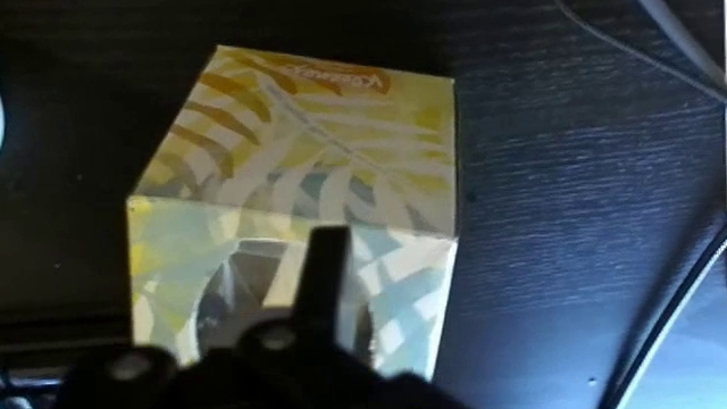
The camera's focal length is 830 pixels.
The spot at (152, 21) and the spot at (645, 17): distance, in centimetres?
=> About 22.6 cm apart.
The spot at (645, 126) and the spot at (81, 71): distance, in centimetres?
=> About 27.4 cm apart.
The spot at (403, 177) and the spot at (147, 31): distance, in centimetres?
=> About 16.0 cm apart.
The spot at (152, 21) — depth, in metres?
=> Around 0.392 m.
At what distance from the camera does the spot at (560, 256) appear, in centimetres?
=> The depth is 44.5 cm.
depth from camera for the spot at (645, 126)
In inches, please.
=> 15.6 in, roughly.
